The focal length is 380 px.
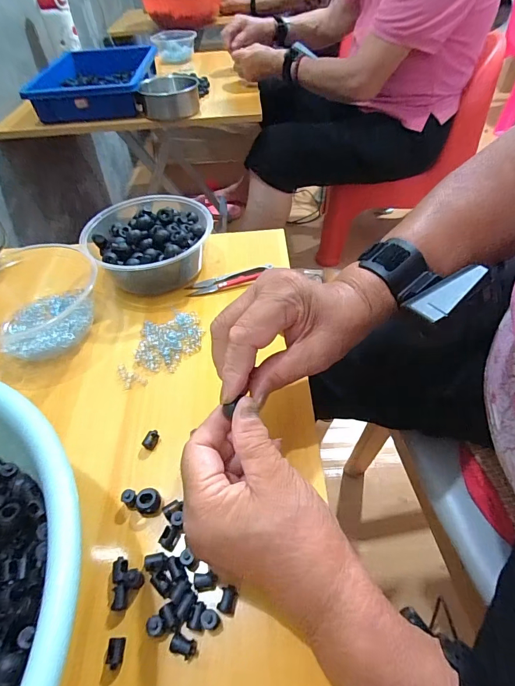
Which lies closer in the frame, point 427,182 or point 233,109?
point 233,109

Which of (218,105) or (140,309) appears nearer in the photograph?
(140,309)

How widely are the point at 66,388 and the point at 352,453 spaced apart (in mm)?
607

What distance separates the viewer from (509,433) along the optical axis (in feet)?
0.929

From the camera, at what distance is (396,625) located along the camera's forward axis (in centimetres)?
17.9

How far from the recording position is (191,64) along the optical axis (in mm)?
1099

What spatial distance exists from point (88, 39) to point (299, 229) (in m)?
1.063

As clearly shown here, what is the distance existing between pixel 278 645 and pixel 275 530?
0.085 metres

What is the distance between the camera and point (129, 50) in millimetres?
972

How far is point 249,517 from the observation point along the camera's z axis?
19.7 centimetres

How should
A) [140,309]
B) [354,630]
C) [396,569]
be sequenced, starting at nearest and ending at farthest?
[354,630]
[140,309]
[396,569]

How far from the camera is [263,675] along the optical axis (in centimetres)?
21.0

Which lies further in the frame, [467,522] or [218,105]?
[218,105]

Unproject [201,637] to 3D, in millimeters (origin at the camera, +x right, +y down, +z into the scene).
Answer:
(-34, 175, 223)

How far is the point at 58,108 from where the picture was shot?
0.786 metres

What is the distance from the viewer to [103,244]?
16.89 inches

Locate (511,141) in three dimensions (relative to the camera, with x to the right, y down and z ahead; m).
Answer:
(0.191, -0.152, 0.285)

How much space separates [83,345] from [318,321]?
261 millimetres

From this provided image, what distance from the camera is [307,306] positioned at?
24.1 centimetres

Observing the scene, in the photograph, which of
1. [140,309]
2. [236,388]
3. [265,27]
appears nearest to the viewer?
[236,388]

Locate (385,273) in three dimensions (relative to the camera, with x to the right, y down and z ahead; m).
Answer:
(0.095, -0.051, 0.279)

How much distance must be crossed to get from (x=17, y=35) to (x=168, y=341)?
3.484ft

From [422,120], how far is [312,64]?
29.3 cm
